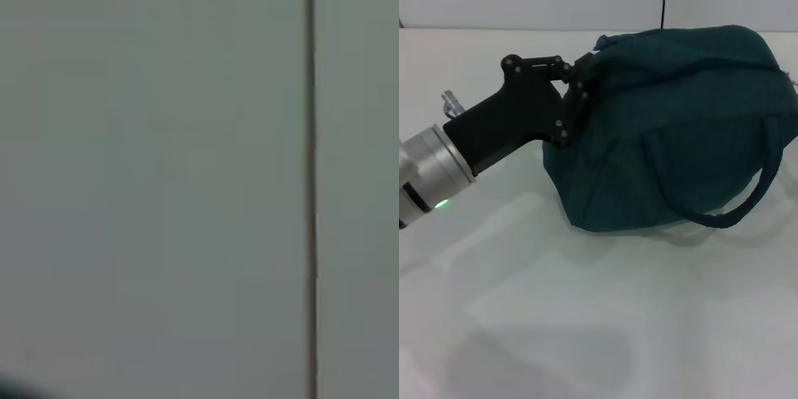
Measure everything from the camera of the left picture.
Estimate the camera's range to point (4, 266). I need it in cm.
54.1 centimeters
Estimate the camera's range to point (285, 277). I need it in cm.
47.8 centimeters
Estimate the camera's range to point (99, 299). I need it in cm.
51.6 centimeters
